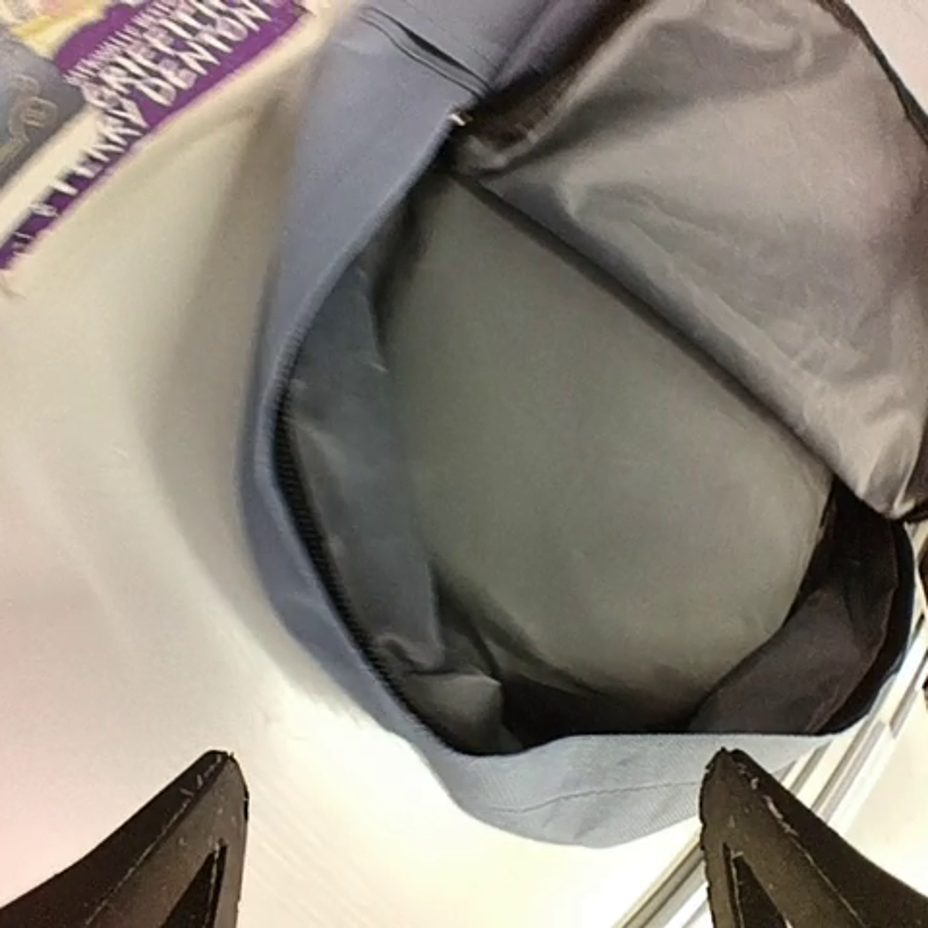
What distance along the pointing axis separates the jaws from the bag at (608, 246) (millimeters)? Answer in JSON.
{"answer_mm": 174}
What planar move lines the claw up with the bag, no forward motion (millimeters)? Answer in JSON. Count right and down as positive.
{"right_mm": 44, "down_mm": -57}
